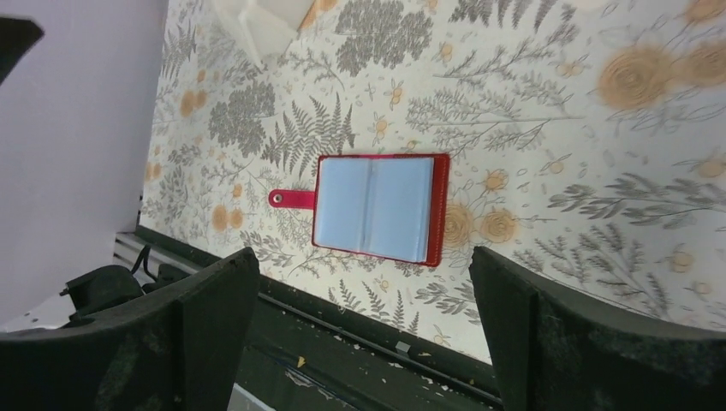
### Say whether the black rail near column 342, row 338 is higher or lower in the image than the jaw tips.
The black rail near column 342, row 338 is lower in the image.

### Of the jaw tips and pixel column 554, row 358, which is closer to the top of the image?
The jaw tips are closer to the top edge than pixel column 554, row 358.

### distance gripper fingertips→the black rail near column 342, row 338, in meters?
The gap is 0.277 m.

